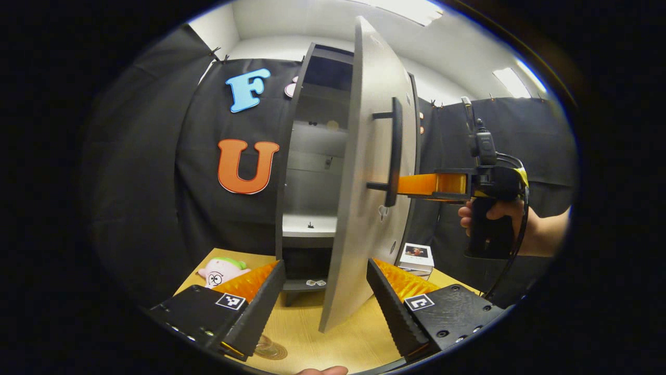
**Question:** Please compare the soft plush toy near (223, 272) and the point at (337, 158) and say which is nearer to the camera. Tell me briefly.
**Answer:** Looks like the soft plush toy near (223, 272).

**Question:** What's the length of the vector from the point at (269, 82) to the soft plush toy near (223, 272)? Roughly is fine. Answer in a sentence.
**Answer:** I get 107 centimeters.

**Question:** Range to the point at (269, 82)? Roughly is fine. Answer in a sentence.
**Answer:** It's 72 centimeters away.

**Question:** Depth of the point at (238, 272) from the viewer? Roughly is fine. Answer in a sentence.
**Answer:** It's roughly 46 centimeters from the lens.

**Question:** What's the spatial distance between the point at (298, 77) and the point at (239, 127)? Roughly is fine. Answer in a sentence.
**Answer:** I get 56 centimeters.

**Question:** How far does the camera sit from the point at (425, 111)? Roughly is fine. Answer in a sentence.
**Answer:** I'd say 101 centimeters.

